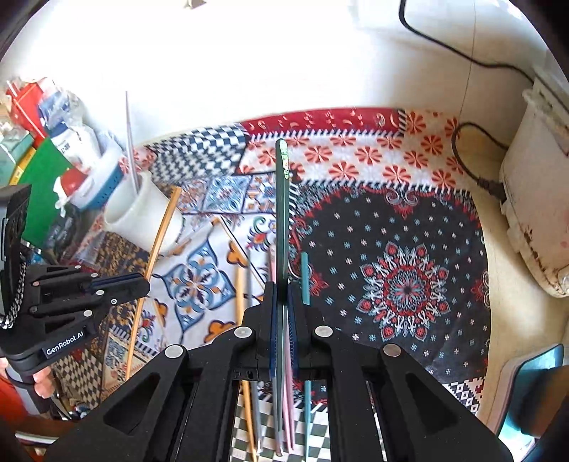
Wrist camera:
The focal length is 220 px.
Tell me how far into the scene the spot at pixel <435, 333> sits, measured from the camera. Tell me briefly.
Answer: Close to 153 mm.
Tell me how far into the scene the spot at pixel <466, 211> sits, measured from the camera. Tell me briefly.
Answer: Close to 192 mm.
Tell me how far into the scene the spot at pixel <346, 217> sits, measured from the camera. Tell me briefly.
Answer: Close to 232 mm.
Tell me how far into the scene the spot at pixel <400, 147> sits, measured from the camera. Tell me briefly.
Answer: Close to 258 mm.
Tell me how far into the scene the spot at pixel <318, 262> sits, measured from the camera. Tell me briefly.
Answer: Close to 217 mm.
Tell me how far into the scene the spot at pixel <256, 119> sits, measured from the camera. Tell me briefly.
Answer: Close to 290 mm.
